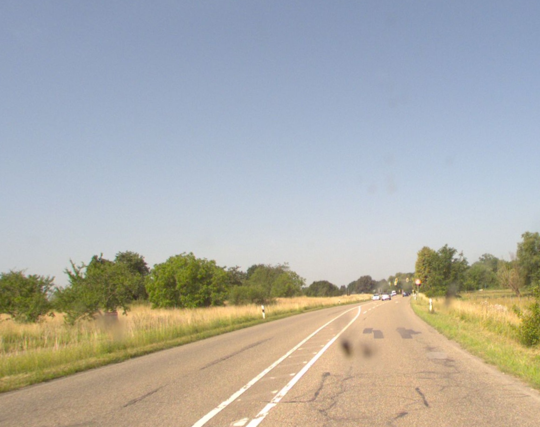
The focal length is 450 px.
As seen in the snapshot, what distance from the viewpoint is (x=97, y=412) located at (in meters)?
6.27

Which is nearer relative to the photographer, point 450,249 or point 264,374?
point 264,374

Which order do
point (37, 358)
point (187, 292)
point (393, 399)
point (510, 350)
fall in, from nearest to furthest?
point (393, 399) → point (510, 350) → point (37, 358) → point (187, 292)

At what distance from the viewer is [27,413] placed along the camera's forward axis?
6501 millimetres

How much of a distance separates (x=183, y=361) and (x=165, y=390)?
3.66 meters

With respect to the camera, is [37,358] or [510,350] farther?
[37,358]

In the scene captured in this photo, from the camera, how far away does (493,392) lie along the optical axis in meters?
6.02

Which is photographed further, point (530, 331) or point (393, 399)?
point (530, 331)

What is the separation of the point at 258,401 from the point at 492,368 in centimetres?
482

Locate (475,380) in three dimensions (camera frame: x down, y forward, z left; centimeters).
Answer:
(277, 691, -351)

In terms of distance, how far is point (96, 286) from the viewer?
106 ft

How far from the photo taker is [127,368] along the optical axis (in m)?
10.3

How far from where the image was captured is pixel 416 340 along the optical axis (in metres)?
13.5

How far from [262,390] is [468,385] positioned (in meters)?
3.34

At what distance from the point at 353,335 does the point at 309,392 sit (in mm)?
9567

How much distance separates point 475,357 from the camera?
9430 millimetres

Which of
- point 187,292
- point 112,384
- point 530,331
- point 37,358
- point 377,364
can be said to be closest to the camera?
point 112,384

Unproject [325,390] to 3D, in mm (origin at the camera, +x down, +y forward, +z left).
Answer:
(2753, 6824, -883)

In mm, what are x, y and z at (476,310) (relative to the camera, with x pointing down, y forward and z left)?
(4722, 21192, -10561)

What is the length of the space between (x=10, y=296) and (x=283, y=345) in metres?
26.7

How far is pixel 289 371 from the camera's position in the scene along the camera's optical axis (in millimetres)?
8821

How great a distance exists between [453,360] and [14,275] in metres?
32.2

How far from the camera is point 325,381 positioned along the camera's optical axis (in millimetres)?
7476
